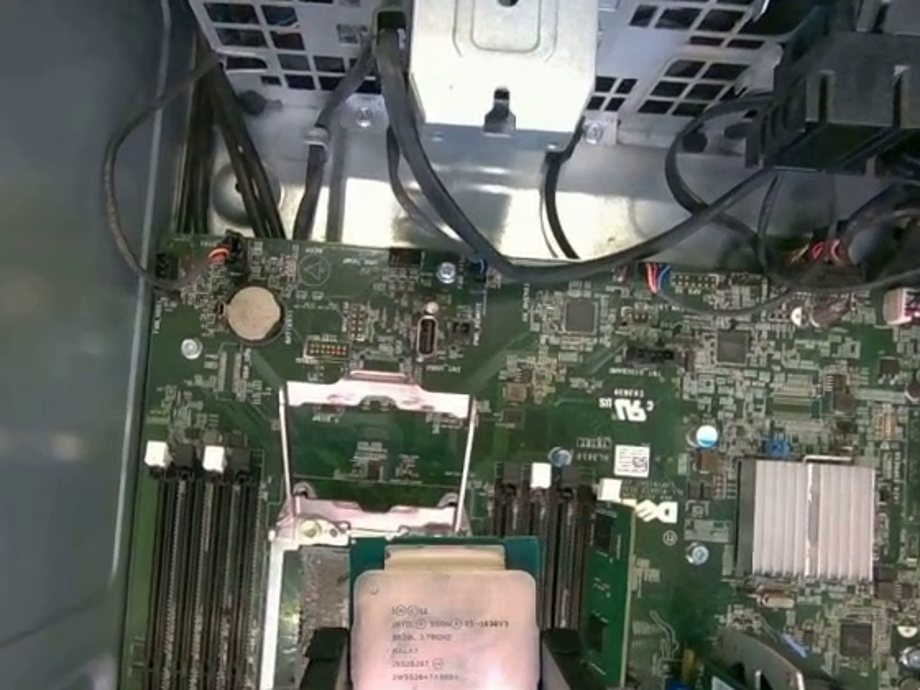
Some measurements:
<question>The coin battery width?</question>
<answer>My estimate is 23 millimetres.</answer>
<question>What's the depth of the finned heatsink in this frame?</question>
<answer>It's roughly 230 millimetres from the lens.</answer>
